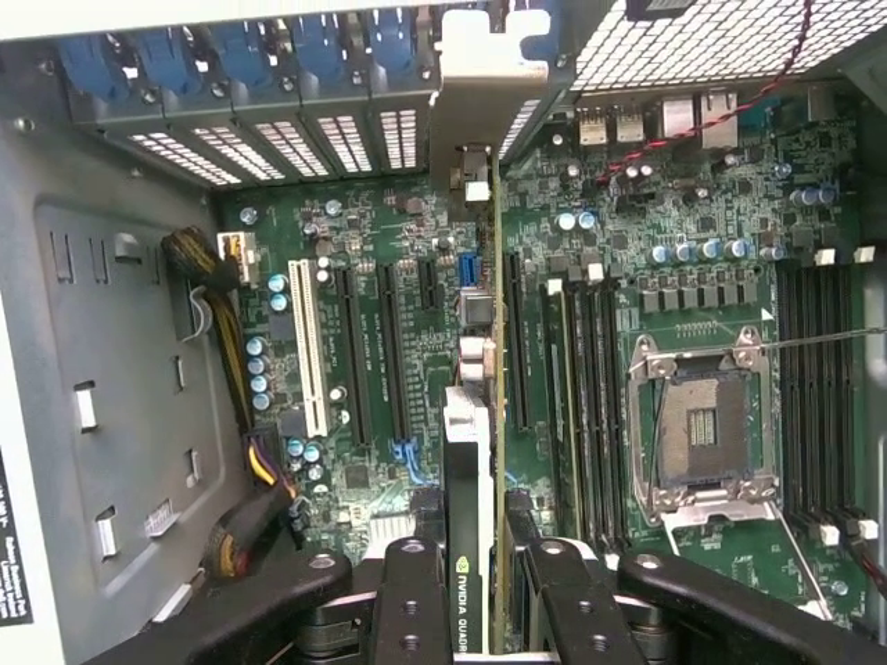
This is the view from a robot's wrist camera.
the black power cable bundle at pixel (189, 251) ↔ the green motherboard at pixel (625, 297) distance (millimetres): 204
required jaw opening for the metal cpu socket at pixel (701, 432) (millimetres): 48
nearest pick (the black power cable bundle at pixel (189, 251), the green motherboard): black power cable bundle
